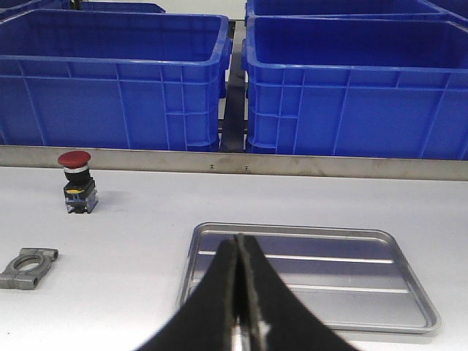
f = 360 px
In the image, the sideways direction toward the grey metal clamp block at pixel (13, 278) for the gripper is left.
Moving the grey metal clamp block at pixel (13, 278) over to the silver-grey tray at pixel (352, 276) requires a horizontal shift in the frame to the right.
The silver-grey tray at pixel (352, 276), as compared with the red-capped push button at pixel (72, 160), is found further to the right in the image.
Gripper direction (vertical, image) to get closer to the silver-grey tray at pixel (352, 276): down.
